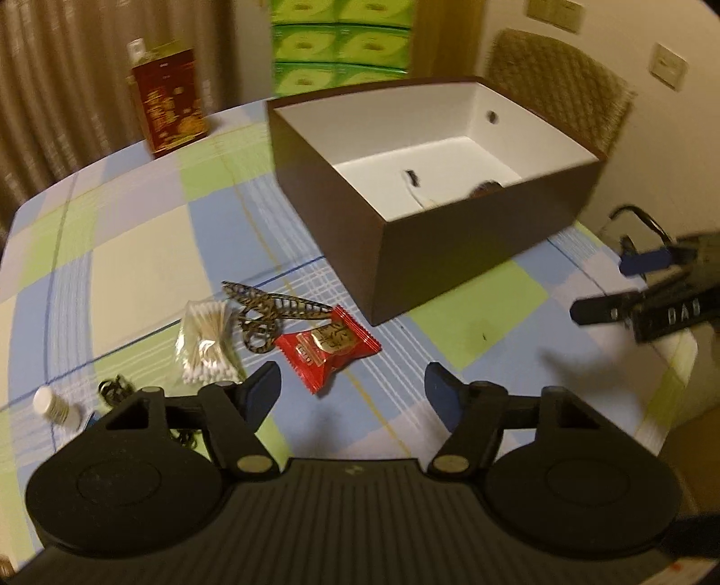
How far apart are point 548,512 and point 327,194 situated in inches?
9.83

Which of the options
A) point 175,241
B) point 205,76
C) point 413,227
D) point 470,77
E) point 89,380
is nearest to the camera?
point 413,227

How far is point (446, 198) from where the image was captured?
0.401 m

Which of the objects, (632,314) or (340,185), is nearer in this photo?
(632,314)

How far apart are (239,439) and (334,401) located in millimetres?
184

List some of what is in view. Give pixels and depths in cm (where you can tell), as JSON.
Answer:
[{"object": "small white bottle", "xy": [51, 407]}, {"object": "red snack packet", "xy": [326, 348], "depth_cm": 24.0}, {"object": "toothbrush", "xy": [411, 180], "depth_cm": 40.7}, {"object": "dark hair tie", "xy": [486, 188]}, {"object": "red gift bag", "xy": [168, 114], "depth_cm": 41.9}]

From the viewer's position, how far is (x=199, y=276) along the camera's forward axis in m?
0.316

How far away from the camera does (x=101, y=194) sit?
1.324 ft

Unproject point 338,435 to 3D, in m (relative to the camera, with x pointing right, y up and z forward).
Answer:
(-0.011, -0.107, 0.228)

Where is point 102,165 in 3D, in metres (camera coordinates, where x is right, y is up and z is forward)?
(-0.459, 0.223, 0.457)

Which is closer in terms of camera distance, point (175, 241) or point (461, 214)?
point (461, 214)

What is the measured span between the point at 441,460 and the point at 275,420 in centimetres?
19.8

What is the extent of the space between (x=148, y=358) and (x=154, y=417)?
0.229m

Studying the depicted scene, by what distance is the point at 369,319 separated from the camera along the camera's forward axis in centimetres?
28.1

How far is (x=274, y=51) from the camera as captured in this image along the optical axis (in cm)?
51.6

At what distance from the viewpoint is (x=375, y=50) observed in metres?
0.484

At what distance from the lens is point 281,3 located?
1.423ft

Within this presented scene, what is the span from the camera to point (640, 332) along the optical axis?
0.131 m
